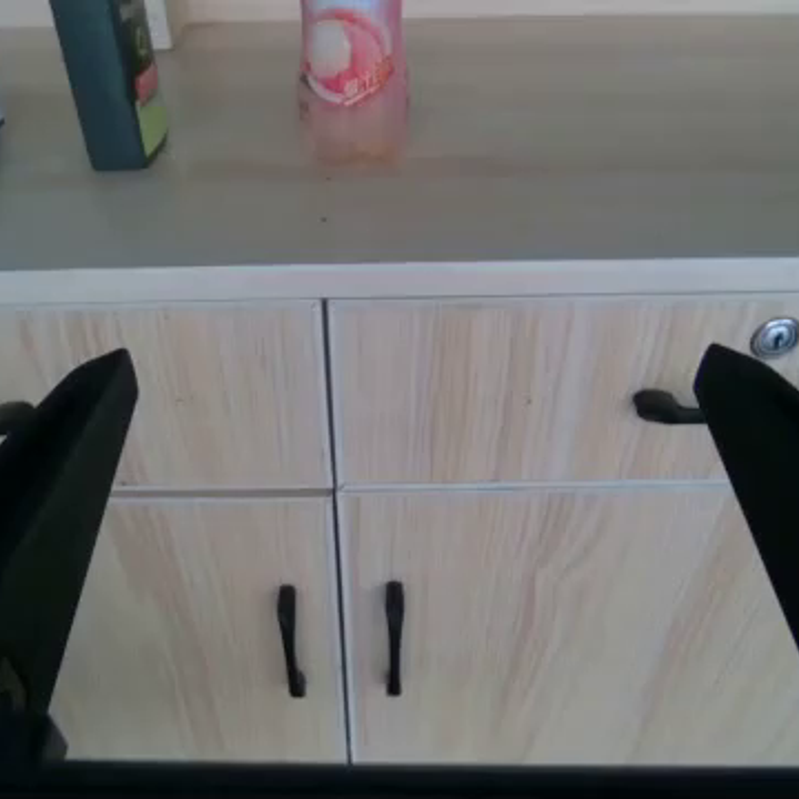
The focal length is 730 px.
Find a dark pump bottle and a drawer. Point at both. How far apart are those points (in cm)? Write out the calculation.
Dark pump bottle: pixel (120, 43), depth ≈ 38.6 cm
Drawer: pixel (487, 387), depth ≈ 38.0 cm
Gap across the image ≈ 26.7 cm
Depth gap = 38.6 - 38.0 = 0.6 cm
Straight-line distance = √(gap across the image² + depth gap²) = √(26.7² + 0.6²) = 26.7 cm
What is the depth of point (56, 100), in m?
0.505
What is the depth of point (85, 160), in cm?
42.9
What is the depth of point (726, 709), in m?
0.627
